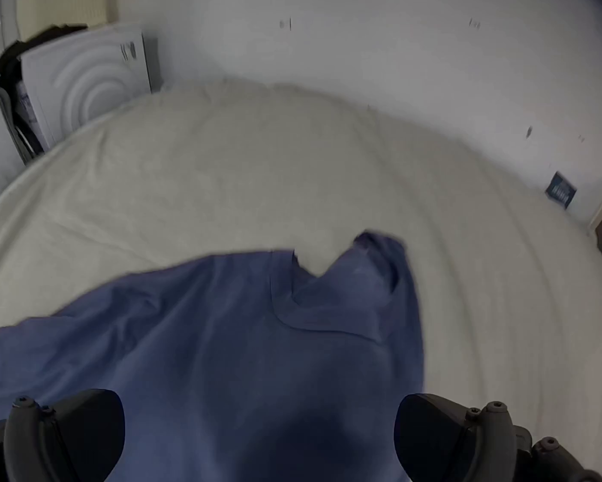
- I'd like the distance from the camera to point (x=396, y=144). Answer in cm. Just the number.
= 48.1
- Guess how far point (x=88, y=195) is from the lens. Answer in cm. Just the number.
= 25.6
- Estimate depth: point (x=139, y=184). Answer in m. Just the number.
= 0.279
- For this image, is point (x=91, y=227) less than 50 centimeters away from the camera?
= yes
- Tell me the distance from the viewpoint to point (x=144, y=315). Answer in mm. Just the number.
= 160
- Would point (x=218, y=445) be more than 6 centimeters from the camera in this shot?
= yes
